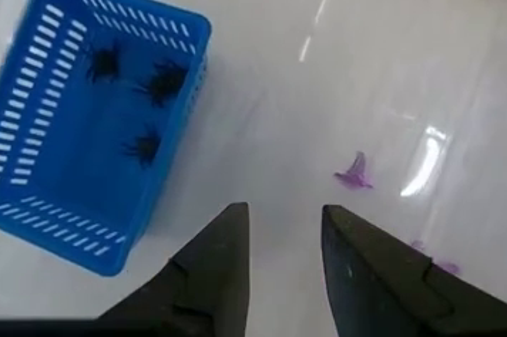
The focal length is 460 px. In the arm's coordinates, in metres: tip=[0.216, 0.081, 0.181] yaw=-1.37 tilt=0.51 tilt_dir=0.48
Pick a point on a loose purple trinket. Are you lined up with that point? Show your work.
Loose purple trinket: pixel (356, 172)
Spot straight below the gripper: (307, 214)
Error right in the image: about 0.031 m
Error up in the image: about 0.026 m
Image right, in the arm's axes = (cos(yaw), sin(yaw)) = (cos(-1.37), sin(-1.37)) = (0.199, -0.980)
Image up, in the arm's axes = (-sin(yaw), cos(yaw)) = (0.980, 0.199)
Move = error right * image right + error up * image up = 0.031 * (0.199, -0.980) + 0.026 * (0.980, 0.199) = (0.032, -0.025) m
New position = tip + move = (0.216, 0.081) + (0.032, -0.025) = (0.248, 0.056) m
Length of the move = sqrt(0.032^2 + (-0.025)^2) = 0.041 m
Lined up (within 0.02 m)? 0.041 >= 0.02, so no
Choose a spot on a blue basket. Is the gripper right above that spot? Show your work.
Blue basket: pixel (29, 154)
Spot straight below the gripper: (307, 214)
Error right in the image: about -0.183 m
Error up in the image: about 0.040 m
Image right, in the arm's axes = (cos(yaw), sin(yaw)) = (cos(-1.37), sin(-1.37)) = (0.199, -0.980)
Image up, in the arm's axes = (-sin(yaw), cos(yaw)) = (0.980, 0.199)
Move = error right * image right + error up * image up = -0.183 * (0.199, -0.980) + 0.040 * (0.980, 0.199) = (0.003, 0.187) m
New position = tip + move = (0.216, 0.081) + (0.003, 0.187) = (0.219, 0.268) m
Length of the move = sqrt(0.003^2 + 0.187^2) = 0.187 m
Lined up (within 0.02 m)? 0.187 >= 0.02, so no
